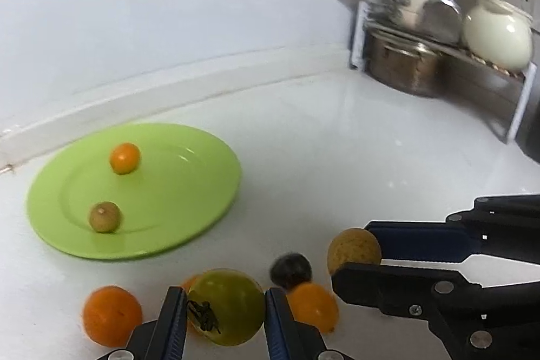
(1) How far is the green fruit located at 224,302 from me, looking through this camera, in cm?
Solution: 10.8 cm from the camera.
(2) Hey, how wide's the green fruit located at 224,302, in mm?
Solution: Close to 27 mm.
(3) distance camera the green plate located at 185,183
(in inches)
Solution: Depth: 12.8 in.
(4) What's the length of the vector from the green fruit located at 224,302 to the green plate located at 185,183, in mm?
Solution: ~228 mm
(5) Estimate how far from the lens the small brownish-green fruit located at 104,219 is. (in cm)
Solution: 25.8 cm, roughly.
